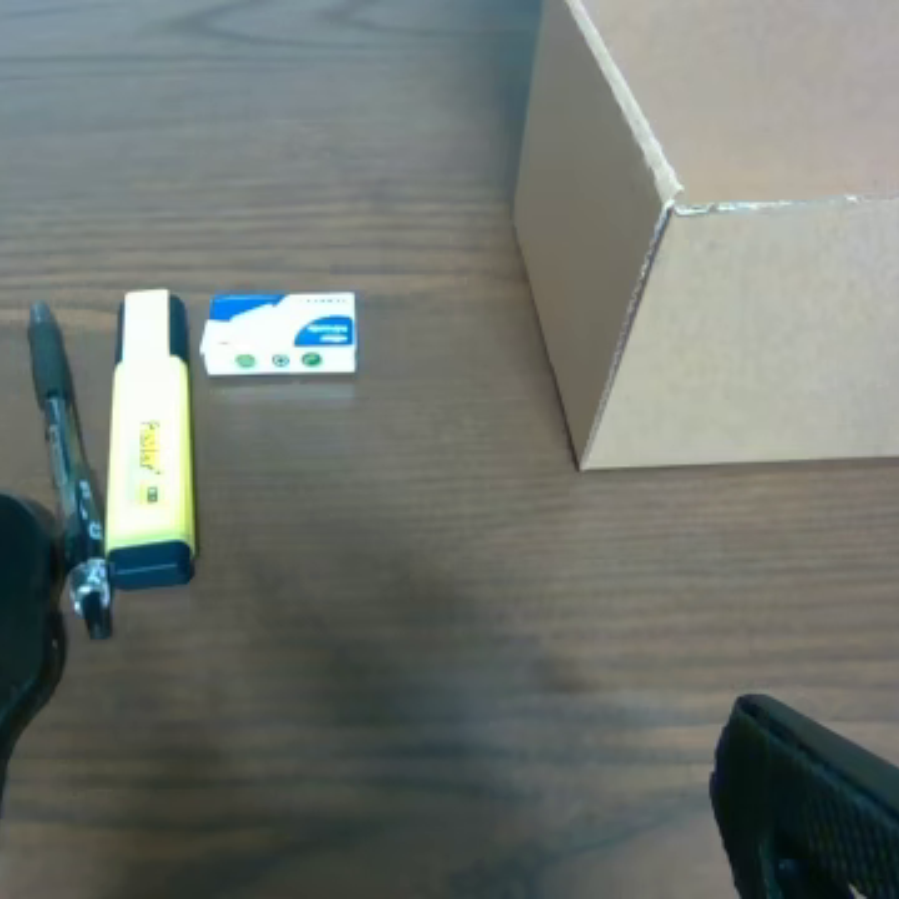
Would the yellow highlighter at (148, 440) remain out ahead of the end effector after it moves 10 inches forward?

no

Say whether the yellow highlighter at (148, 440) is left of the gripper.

yes

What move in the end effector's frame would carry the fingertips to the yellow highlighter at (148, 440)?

left: 2.3 inches, down: 1.4 inches, forward: 6.2 inches

